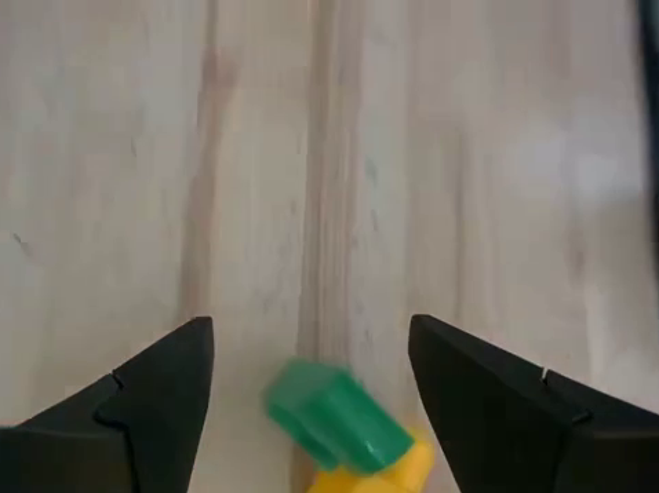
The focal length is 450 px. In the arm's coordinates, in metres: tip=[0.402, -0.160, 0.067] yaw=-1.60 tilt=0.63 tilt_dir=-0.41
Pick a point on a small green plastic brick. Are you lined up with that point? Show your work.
Small green plastic brick: pixel (335, 416)
Spot straight below the gripper: (248, 341)
Gap right in the image ≈ 0.017 m
Gap up in the image ≈ -0.024 m
Image right, in the arm's axes = (cos(yaw), sin(yaw)) = (cos(-1.60), sin(-1.60)) = (-0.029, -1.000)
Image up, in the arm's axes = (-sin(yaw), cos(yaw)) = (1.000, -0.029)
Move = gap right × image right + gap up × image up = 0.017 × (-0.029, -1.000) + (-0.024) × (1.000, -0.029) = (-0.024, -0.016) m
Target = tip + move = (0.402, -0.160) + (-0.024, -0.016) = (0.378, -0.176) m
Length of the move = √((-0.024)² + (-0.016)²) = 0.029 m
Lined up (within 0.02 m)? 0.029 ≥ 0.02, so no
